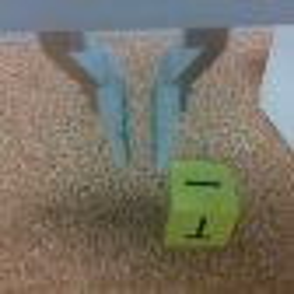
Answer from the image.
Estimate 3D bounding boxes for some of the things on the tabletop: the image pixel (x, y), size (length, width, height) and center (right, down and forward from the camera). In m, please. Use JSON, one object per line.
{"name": "yellow-green cube", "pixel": [201, 201], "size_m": [0.036, 0.033, 0.036], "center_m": [0.027, 0.033, 0.208]}

